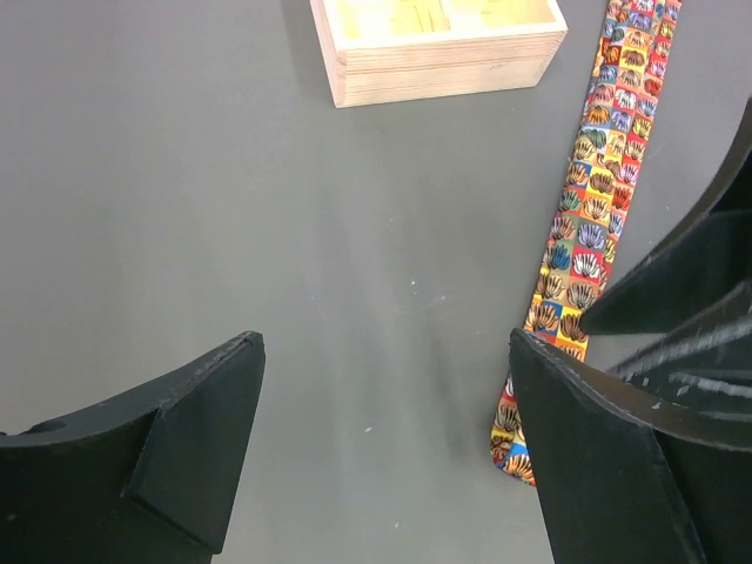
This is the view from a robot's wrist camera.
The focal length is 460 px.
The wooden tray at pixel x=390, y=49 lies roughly 21.8 centimeters from the fingertips.
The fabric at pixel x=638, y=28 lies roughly 39.4 centimeters from the fingertips.
